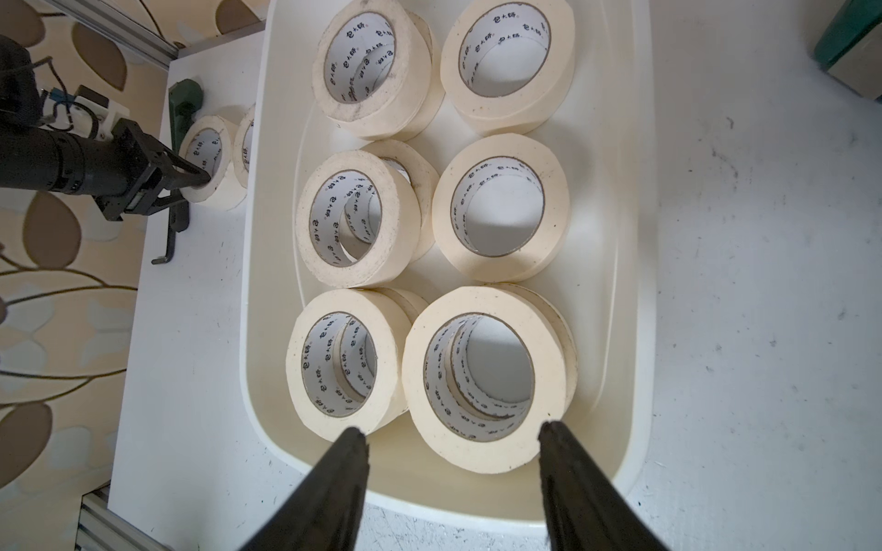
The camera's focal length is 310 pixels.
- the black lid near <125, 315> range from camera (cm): not in view
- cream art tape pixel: <412, 377>
